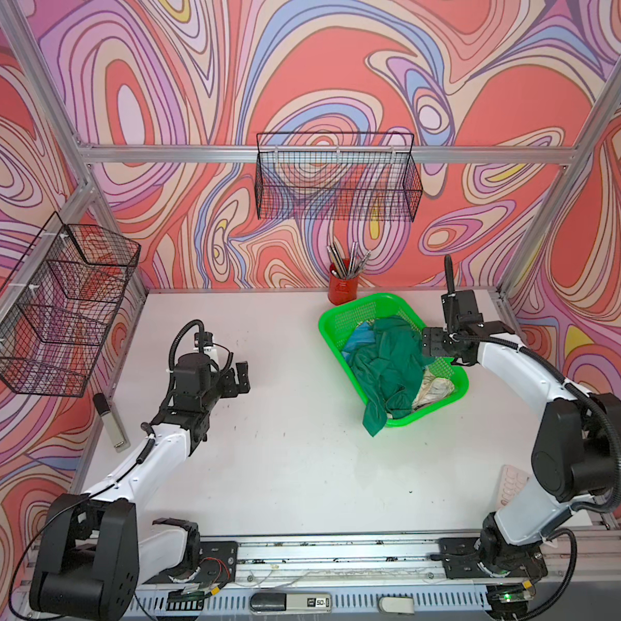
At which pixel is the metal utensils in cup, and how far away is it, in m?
(345, 269), 1.181 m
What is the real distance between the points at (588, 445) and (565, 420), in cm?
6.8
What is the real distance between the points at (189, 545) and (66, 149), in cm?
90.0
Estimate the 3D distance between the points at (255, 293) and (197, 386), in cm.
63.9
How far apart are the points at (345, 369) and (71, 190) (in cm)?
79.5
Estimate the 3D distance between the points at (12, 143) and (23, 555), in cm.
73.9
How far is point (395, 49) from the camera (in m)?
0.80
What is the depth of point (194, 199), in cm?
104.6
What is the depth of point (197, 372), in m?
0.67
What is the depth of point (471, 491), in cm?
83.8
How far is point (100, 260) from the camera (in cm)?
102.1
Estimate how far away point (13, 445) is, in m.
0.72
